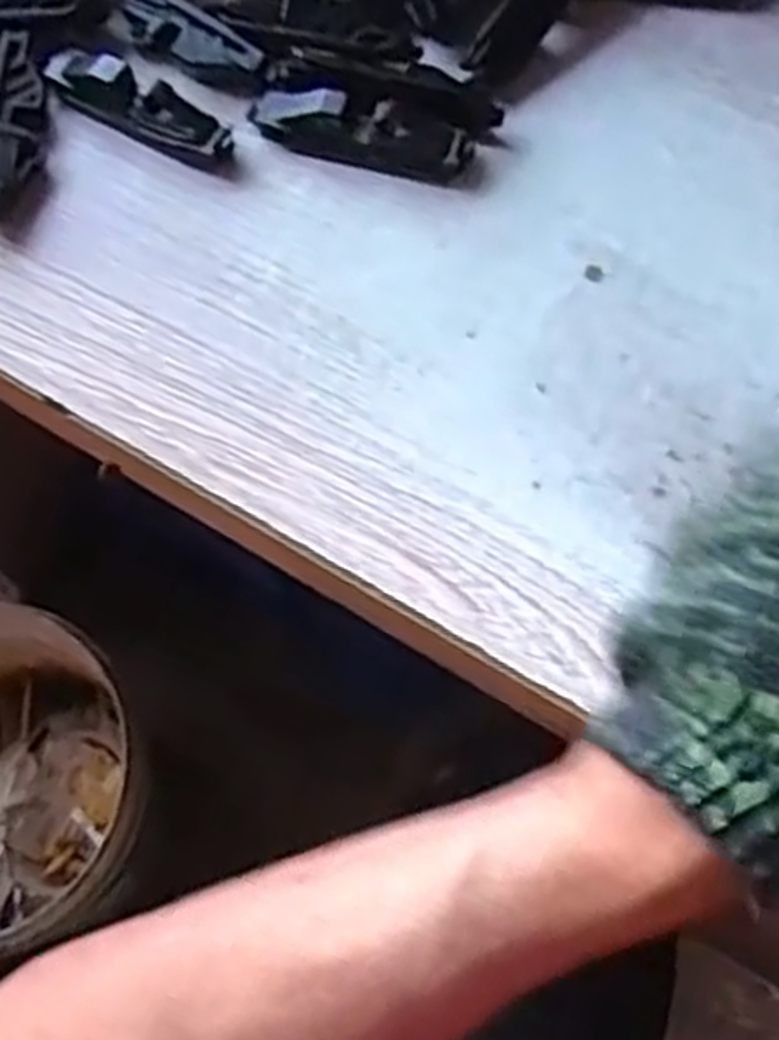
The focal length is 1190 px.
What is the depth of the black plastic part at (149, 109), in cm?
43.9
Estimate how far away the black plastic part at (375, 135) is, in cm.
43.1
